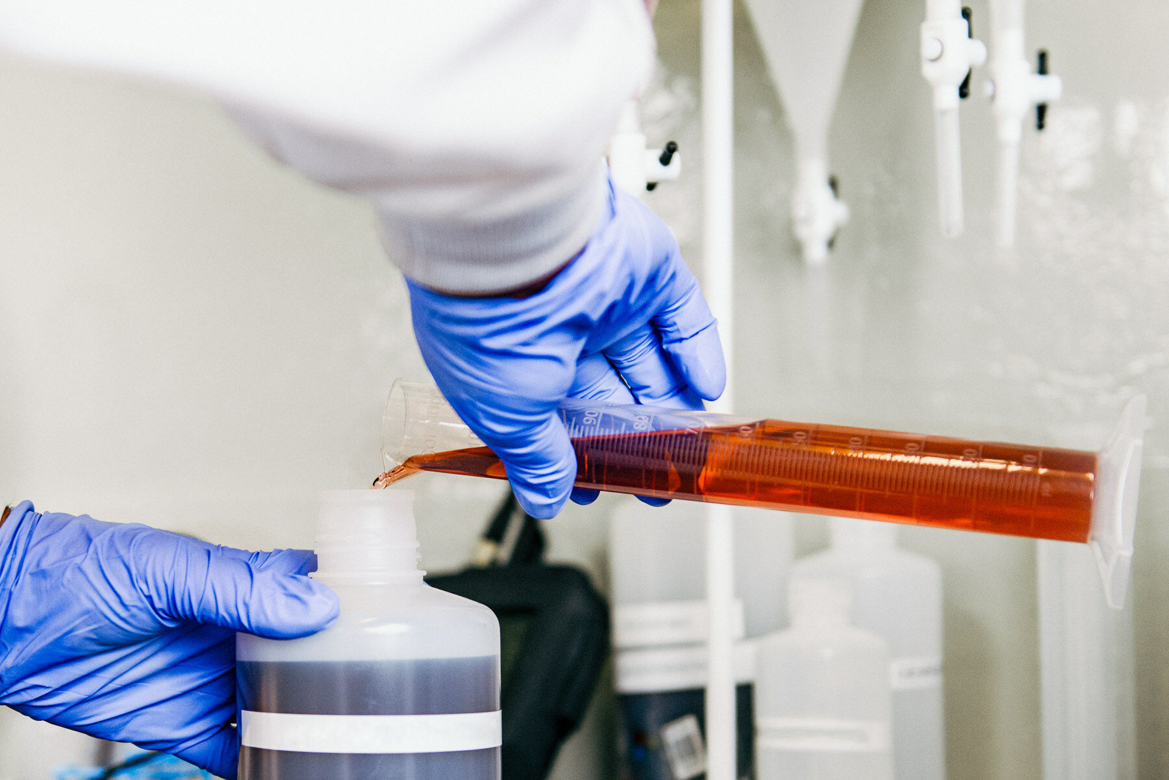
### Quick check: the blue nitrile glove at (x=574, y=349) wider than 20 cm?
no

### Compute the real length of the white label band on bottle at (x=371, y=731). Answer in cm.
9.2 cm

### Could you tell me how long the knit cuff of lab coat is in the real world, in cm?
6.7 cm

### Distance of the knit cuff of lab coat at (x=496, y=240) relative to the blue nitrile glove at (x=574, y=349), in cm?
7.5 cm

